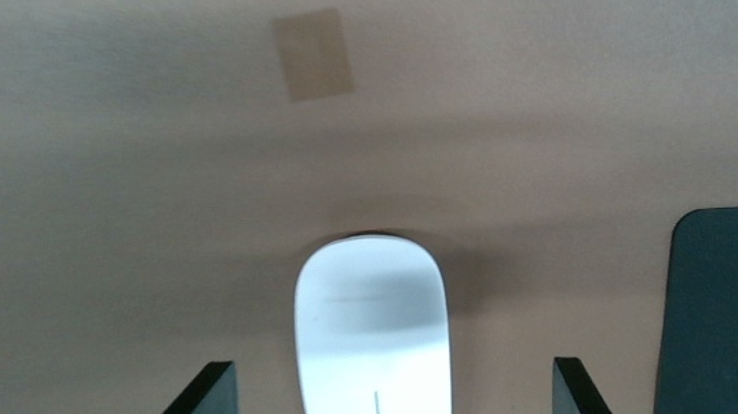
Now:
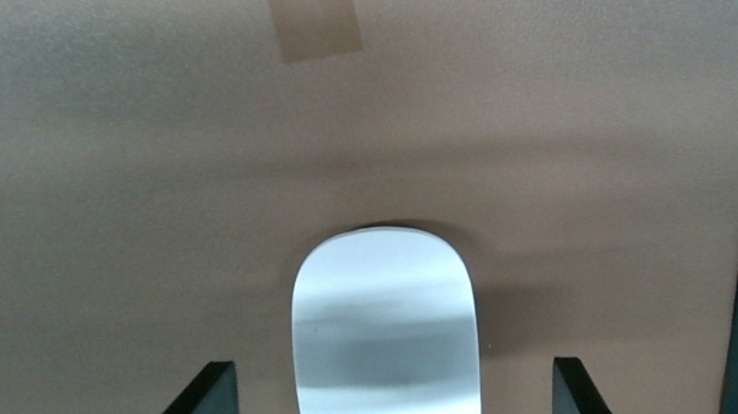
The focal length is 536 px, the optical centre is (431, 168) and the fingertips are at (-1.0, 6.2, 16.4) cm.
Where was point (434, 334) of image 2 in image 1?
[413, 325]
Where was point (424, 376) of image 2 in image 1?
[406, 360]
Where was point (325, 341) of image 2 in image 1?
[323, 329]
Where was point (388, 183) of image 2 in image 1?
[376, 198]
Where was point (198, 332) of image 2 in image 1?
[205, 307]
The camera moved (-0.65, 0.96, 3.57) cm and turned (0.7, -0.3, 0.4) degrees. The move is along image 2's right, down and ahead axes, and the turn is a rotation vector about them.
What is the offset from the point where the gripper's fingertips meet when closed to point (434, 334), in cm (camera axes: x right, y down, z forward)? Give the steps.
In image 1: (413, 325)
Lens distortion: small
With the camera's turn undone = (413, 325) rotated by (-0.7, 0.3, -0.4) degrees = (417, 332)
Disparity in x = 417 - 434 = -17 px
Pixels from centre = 417 - 431 = -14 px
Depth = (focal length × move right - pixels from centre × move ahead) / disparity = (536 × (-0.65) - (-14) × 3.57) / (-17) = (-348.4 - (-49.98)) / (-17) = -298.42 / (-17) = 17.6 cm
Right of the camera = (x - centre x) × depth / focal length = (434 - 431) × 17.6 / 536 = 0.1 cm
Down from the camera = (y - centre y) × depth / focal length = (334 - 168) × 17.6 / 536 = 5.5 cm
Offset = (right, down, depth) - fingertips = (0.1, 5.5, 17.6) - (-1.0, 6.2, 16.4) = (1.1, -0.7, 1.2) cm
Between the fingers? maybe
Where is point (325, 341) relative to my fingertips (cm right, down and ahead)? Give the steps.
In image 1: (323, 329)
Lens distortion: small
With the camera's turn undone = (323, 329) rotated by (-0.7, 0.3, -0.4) degrees = (327, 337)
Disparity in y = 337 - 341 = -4 px, too small to triangulate
Estimated depth ≈ 16.8 cm
Right of the camera = (x - centre x) × depth / focal length = (325 - 431) × 16.8 / 536 = -3.3 cm
Down from the camera = (y - centre y) × depth / focal length = (341 - 168) × 16.8 / 536 = 5.4 cm
Offset = (right, down, depth) - fingertips = (-3.3, 5.4, 16.8) - (-1.0, 6.2, 16.4) = (-2.3, -0.8, 0.4) cm
Between the fingers? maybe
